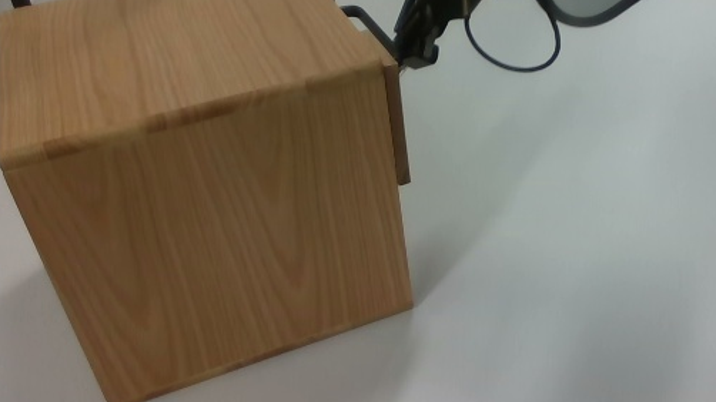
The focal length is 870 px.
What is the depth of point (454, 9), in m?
0.93
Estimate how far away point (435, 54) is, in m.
0.95
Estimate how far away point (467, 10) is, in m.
0.94
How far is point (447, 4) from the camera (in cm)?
92.8
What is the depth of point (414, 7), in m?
0.98
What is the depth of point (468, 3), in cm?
93.2
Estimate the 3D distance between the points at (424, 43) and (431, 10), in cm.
3.6
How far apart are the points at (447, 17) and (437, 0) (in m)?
0.02
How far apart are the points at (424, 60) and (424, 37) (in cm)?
2.8
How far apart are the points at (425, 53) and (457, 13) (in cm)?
5.4
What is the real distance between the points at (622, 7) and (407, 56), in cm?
26.0
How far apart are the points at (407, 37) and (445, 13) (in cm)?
6.6
